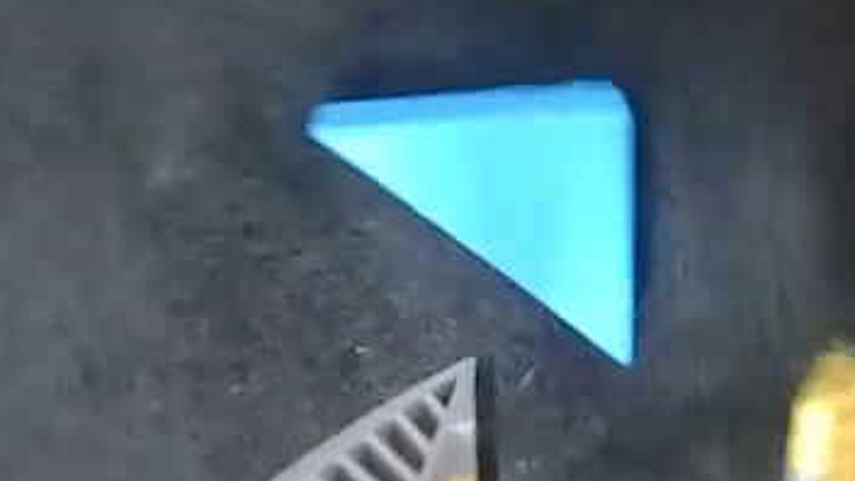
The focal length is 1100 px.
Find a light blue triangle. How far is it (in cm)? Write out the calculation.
Pixel: (513, 197)
Endpoints: (464, 247), (586, 80)
Apparent span = sqrt((586 - 464)^2 + (247 - 80)^2) = 207 px
Real span ≈ 2.3 cm
Distance = focal length * real span / apparent span = 1100 * 2.3 / 207 = 12.2 cm
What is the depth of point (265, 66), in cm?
12.1
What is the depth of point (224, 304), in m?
0.14
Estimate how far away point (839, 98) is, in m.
0.13
